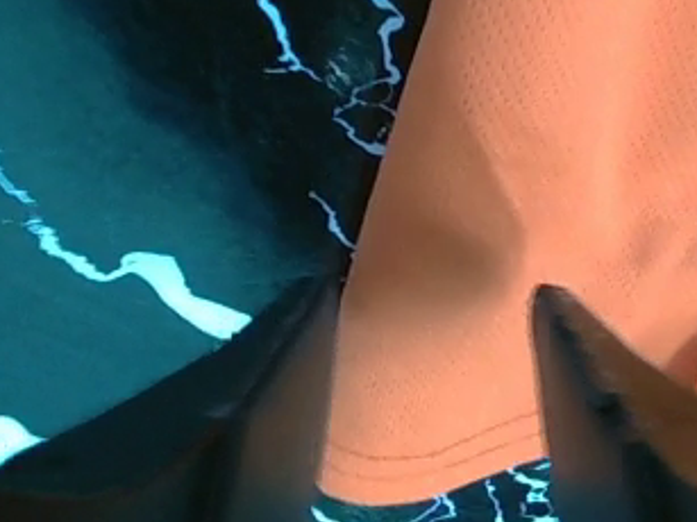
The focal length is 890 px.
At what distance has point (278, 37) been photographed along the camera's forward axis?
0.423 ft

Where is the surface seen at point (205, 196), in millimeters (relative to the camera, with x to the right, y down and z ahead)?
(-23, -11, 149)

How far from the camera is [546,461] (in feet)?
0.736

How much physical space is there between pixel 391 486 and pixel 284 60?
92 millimetres

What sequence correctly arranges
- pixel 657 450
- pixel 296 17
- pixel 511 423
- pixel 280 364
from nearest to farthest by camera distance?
pixel 657 450
pixel 280 364
pixel 296 17
pixel 511 423

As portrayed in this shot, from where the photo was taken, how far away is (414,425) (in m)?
0.174

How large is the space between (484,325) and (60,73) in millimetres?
84

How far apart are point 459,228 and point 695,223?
0.157 ft

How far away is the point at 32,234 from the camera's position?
5.91 inches

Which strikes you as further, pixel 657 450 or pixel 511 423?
pixel 511 423

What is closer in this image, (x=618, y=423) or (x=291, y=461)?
(x=618, y=423)

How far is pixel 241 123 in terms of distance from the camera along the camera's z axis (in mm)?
139

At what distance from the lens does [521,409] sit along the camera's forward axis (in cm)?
18.3

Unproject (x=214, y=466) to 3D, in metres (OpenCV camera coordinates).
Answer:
(-0.011, 0.017, 0.079)

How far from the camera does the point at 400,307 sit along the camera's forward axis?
158 millimetres

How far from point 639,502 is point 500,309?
94 mm

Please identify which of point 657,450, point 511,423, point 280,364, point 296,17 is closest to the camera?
point 657,450

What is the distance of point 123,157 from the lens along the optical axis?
0.141 m

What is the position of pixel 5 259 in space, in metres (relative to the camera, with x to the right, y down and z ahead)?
(-0.056, -0.001, 0.153)

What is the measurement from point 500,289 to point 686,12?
0.189 ft

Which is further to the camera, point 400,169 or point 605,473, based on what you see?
point 400,169

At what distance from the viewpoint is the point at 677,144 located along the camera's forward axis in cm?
14.9

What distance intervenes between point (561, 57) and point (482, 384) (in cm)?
7.2
